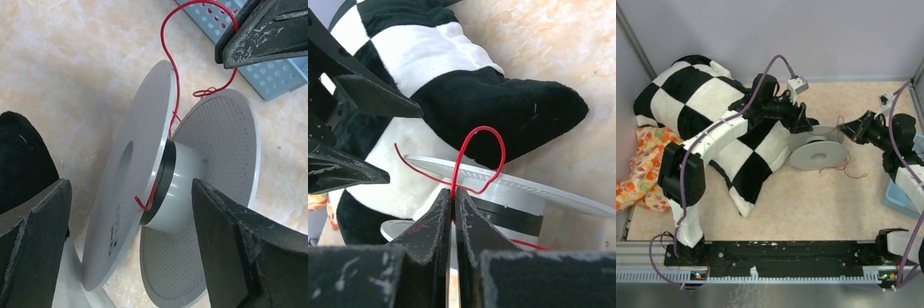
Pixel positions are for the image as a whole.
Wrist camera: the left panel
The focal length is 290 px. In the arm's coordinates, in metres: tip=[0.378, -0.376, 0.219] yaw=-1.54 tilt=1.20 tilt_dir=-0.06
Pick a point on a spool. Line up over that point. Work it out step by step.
Spool: pixel (216, 136)
Spot straight below the gripper: (109, 204)
Gap right in the image ≈ 0.086 m
Gap up in the image ≈ 0.056 m
Image right, in the arm's axes = (cos(yaw), sin(yaw)) = (cos(-1.54), sin(-1.54)) = (0.031, -1.000)
Image up, in the arm's axes = (-sin(yaw), cos(yaw)) = (1.000, 0.031)
Move = gap right × image right + gap up × image up = 0.086 × (0.031, -1.000) + 0.056 × (1.000, 0.031) = (0.059, -0.084) m
Goal = tip + move = (0.378, -0.376) + (0.059, -0.084) = (0.437, -0.460) m
Distance to move = √(0.059² + (-0.084)²) = 0.103 m
Lined up before the move (within 0.02 m)? 0.103 ≥ 0.02, so no
